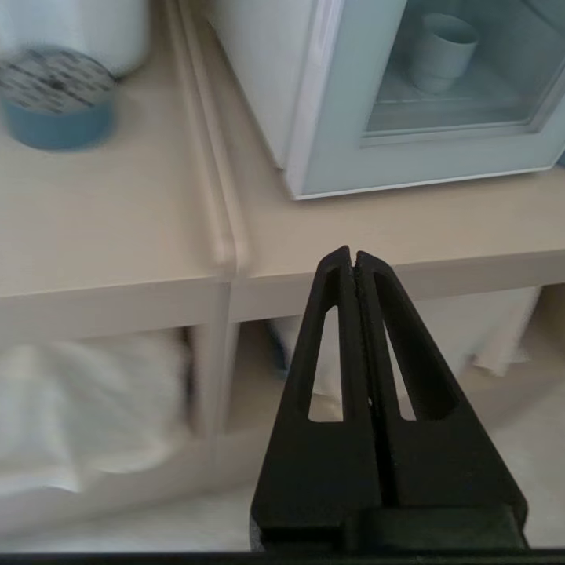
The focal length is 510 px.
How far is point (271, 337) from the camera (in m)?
1.02
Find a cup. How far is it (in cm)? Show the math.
Pixel: (442, 50)
Edge pixels: (413, 47), (467, 63)
Size in pixels = √((467 − 413)² + (63 − 47)²) = 56 px
True size ≈ 7.1 cm
Distance = focal length × true size / size in pixels = 510 × 7.1 / 56 = 64.7 cm
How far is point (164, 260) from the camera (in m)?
0.50
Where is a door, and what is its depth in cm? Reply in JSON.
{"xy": [340, 158], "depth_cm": 54.4}
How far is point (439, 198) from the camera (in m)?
0.65
